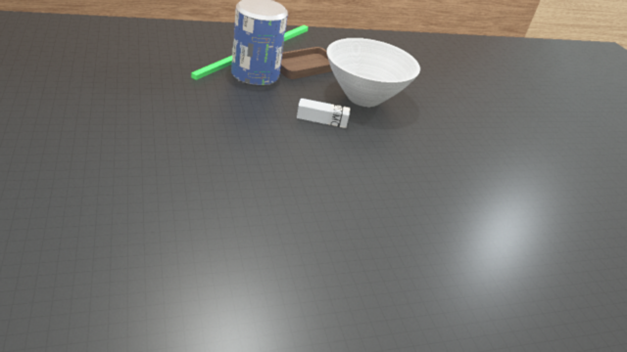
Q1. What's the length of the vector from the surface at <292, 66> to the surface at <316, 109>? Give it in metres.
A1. 0.162 meters

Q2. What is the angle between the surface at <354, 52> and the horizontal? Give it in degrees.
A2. 61°

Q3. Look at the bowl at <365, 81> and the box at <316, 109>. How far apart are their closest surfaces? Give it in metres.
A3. 0.030 meters

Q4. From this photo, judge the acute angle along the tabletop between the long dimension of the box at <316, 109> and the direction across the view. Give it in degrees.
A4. 6°

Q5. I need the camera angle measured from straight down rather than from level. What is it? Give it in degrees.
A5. 53°

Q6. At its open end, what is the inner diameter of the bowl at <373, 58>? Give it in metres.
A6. 0.131 meters

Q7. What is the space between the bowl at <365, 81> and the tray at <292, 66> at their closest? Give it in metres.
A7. 0.042 meters

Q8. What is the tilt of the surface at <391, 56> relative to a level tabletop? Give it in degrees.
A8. 64°

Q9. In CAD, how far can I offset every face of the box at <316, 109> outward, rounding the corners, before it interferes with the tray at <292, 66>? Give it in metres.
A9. 0.096 meters

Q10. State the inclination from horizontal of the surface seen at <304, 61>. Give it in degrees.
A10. 1°

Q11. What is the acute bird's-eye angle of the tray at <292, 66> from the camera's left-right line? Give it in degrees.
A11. 37°

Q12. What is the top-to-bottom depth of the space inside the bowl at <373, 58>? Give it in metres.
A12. 0.063 meters

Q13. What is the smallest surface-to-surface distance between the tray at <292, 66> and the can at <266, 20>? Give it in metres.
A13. 0.007 meters

